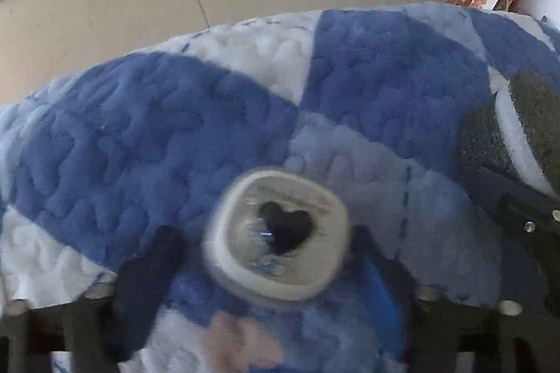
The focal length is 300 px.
**Question:** What would you say the width of the small white jar is?
**Answer:** About 0.044 metres, judging by the image.

**Question:** Between the small white jar @ (277, 232) and the blue-and-white checked quilt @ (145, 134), what's the distance?
**Answer:** Somewhere around 0.074 metres.

**Question:** Need the farther of the small white jar and the blue-and-white checked quilt from the camera.
**Answer:** The more distant is the blue-and-white checked quilt.

